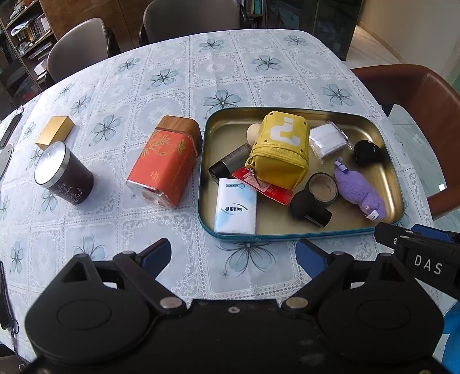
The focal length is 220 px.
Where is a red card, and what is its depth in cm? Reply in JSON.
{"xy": [270, 188], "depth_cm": 27.7}
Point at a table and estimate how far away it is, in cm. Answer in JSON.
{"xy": [201, 72], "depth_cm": 44.9}
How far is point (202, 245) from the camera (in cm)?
28.4
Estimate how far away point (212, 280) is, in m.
0.263
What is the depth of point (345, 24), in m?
1.351
